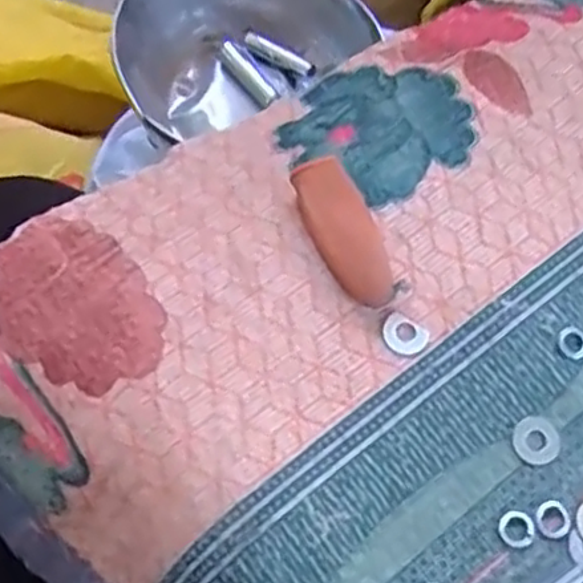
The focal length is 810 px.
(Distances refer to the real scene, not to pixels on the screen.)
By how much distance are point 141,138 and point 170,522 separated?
254 millimetres

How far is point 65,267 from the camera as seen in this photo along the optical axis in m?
0.347

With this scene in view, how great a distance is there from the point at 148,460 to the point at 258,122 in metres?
0.173

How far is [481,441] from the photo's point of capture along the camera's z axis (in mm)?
314

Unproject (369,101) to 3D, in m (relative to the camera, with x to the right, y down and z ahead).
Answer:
(0.037, -0.091, 0.388)

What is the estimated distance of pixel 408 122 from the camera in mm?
368

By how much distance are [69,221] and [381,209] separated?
0.452ft

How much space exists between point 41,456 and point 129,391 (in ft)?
0.165

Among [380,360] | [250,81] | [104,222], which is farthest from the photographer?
[250,81]

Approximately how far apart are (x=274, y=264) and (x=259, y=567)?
0.120 meters

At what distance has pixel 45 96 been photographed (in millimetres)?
735

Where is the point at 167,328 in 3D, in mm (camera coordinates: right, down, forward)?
(-49, 15, 327)

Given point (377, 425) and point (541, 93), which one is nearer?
point (377, 425)

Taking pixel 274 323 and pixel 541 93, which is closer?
pixel 274 323

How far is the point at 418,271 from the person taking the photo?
0.337 meters

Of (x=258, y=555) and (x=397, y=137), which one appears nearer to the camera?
(x=258, y=555)

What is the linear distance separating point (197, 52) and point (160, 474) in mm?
275

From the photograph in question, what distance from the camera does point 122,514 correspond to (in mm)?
322

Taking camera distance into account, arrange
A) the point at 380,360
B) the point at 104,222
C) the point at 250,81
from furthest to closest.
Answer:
the point at 250,81 > the point at 104,222 > the point at 380,360

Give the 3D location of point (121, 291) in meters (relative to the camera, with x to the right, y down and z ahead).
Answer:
(-0.070, 0.000, 0.338)

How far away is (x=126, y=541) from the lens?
1.058 ft

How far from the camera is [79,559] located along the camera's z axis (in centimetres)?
34.2

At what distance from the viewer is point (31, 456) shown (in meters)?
0.337
